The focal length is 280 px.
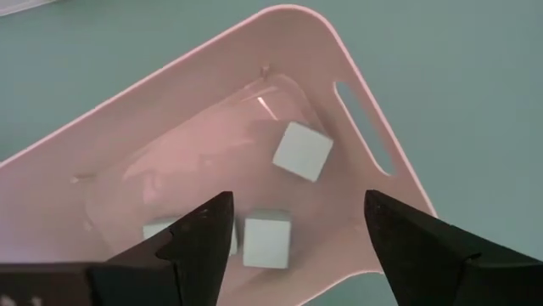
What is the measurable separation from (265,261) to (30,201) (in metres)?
0.15

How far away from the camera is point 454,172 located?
0.22 m

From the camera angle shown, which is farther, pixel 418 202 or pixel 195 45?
pixel 195 45

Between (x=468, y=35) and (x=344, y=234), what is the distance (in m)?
0.18

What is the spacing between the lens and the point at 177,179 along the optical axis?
20.5cm

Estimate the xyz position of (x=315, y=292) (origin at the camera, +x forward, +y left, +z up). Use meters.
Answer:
(0.146, -0.022, -0.073)

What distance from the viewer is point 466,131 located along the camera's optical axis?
8.65 inches

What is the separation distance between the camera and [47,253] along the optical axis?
169 millimetres

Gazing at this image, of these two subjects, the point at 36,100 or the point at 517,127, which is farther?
the point at 517,127

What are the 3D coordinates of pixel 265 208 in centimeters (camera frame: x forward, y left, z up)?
(21.2, 0.6, -4.1)

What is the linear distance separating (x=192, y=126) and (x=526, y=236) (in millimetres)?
288

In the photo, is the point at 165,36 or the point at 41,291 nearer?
the point at 41,291

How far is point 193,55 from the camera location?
11.8 centimetres

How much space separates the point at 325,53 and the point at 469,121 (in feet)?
0.50

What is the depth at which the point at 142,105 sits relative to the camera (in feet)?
0.45

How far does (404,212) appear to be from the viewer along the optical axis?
0.262ft

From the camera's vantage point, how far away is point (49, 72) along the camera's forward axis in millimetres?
198
